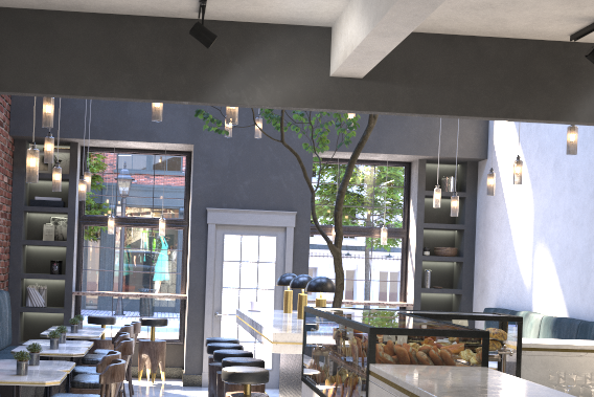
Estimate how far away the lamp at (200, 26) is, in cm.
508.5
